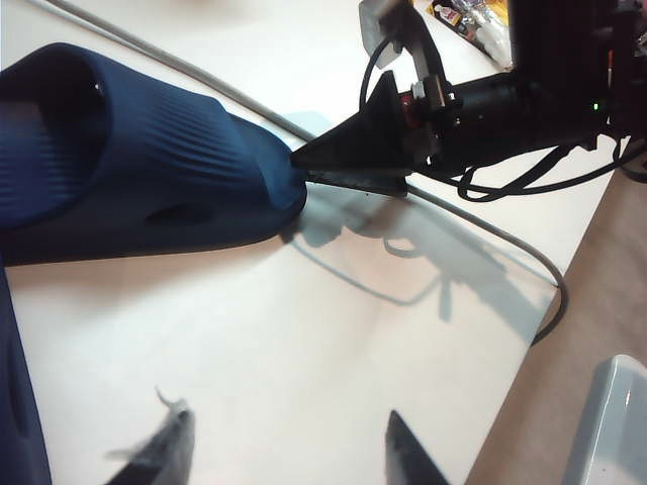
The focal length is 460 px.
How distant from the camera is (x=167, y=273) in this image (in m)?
0.27

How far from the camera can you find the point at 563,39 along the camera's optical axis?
24.7 cm

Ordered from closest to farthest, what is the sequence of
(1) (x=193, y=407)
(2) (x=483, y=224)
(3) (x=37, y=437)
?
(3) (x=37, y=437)
(1) (x=193, y=407)
(2) (x=483, y=224)

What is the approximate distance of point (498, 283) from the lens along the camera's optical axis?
0.40 metres

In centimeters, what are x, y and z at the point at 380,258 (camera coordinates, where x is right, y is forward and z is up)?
(3.8, 35.5, -1.1)

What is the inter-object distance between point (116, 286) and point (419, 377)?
19.4cm

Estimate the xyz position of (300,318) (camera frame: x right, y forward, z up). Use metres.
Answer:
(-0.020, 0.291, -0.048)

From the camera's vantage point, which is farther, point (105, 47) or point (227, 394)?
point (105, 47)

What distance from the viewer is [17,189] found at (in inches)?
8.83

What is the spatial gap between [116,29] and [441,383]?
36.4 centimetres

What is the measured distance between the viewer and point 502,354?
0.35m

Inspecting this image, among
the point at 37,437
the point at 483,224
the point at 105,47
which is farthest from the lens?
the point at 483,224

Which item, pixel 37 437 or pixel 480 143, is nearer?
pixel 37 437

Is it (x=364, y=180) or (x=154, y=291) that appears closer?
(x=154, y=291)

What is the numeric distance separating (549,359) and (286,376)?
147.3cm

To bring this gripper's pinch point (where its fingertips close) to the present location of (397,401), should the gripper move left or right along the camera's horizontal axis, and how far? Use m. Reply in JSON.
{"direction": "right", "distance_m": 0.050}

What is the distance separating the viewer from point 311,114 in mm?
423

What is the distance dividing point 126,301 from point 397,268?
0.20 m

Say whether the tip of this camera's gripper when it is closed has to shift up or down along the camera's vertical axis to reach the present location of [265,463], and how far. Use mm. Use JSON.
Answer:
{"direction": "down", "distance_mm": 73}

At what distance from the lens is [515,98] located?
27.2 centimetres

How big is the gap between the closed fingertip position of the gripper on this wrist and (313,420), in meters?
0.17

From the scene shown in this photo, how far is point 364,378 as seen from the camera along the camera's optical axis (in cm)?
28.6

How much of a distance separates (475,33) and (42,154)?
26.83 inches

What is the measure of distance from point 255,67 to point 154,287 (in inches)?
9.95

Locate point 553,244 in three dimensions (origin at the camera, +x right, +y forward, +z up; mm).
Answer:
(229, 477, 0)

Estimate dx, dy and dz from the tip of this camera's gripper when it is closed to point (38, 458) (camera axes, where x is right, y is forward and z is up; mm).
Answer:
(-108, 88, -48)

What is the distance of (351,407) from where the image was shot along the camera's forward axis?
0.890 feet
